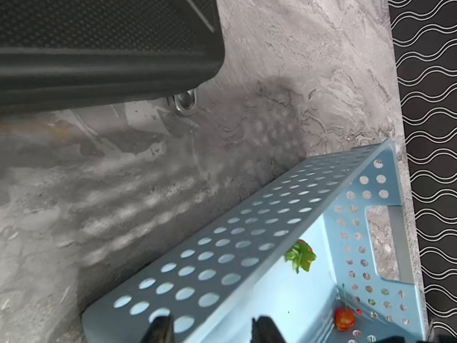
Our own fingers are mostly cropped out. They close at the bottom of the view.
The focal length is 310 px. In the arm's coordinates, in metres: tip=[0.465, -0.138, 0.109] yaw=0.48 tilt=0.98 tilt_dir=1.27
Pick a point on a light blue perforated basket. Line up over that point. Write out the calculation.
Light blue perforated basket: pixel (221, 280)
Spot straight below the gripper: (86, 291)
Error right in the picture ~ 0.038 m
Error up in the picture ~ 0.008 m
Picture right, in the arm's axes = (cos(yaw), sin(yaw)) = (cos(0.48), sin(0.48)) = (0.887, 0.462)
Picture up, in the arm's axes = (-sin(yaw), cos(yaw)) = (-0.462, 0.887)
Move = error right * picture right + error up * picture up = 0.038 * (0.887, 0.462) + 0.008 * (-0.462, 0.887) = (0.030, 0.025) m
New position = tip + move = (0.465, -0.138) + (0.030, 0.025) = (0.495, -0.113) m
Length of the move = sqrt(0.030**2 + 0.025**2) = 0.039 m
Lined up before moving (within 0.02 m)? 0.039 >= 0.02, so no
